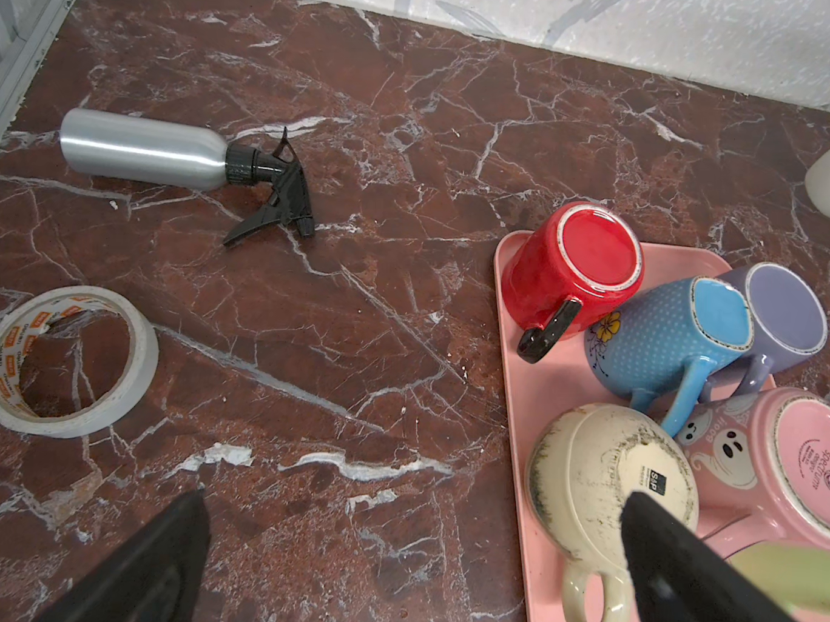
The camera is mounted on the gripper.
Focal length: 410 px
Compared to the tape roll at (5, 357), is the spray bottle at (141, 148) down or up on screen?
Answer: Up.
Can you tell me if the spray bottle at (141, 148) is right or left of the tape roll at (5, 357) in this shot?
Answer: Right.
